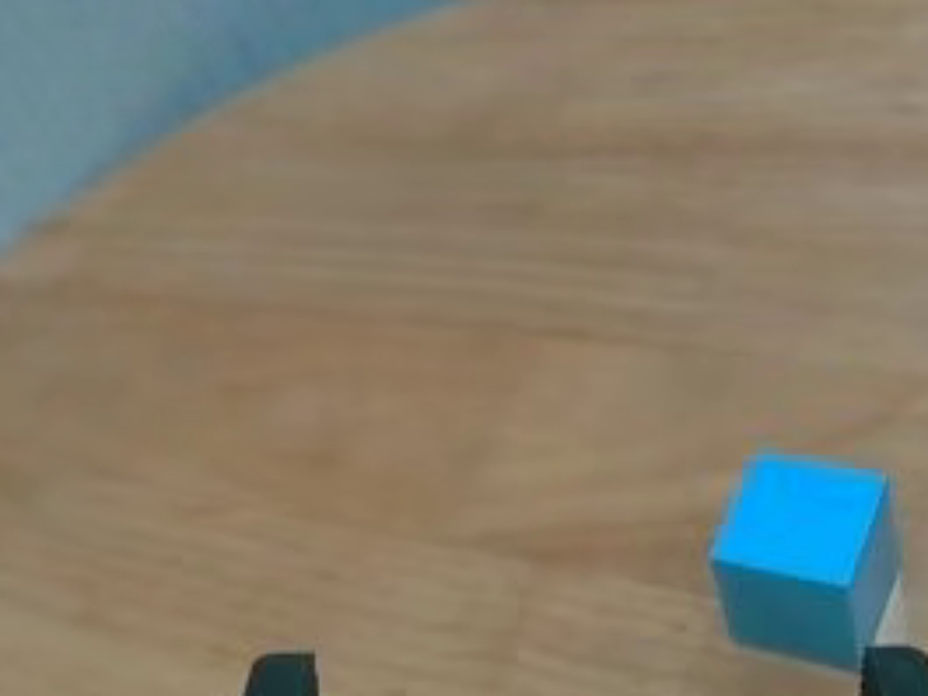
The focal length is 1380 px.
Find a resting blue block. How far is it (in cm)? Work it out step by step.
Pixel: (810, 543)
Opposite edges: (781, 653), (830, 463)
Size in pixels = √((830 - 781)² + (653 - 463)²) = 196 px
Physical size ≈ 4.2 cm
Depth = focal length · physical size / size in pixels = 1380 · 4.2 / 196 = 29.6 cm
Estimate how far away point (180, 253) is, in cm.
48.3
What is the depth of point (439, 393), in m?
0.39
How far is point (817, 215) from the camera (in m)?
0.40
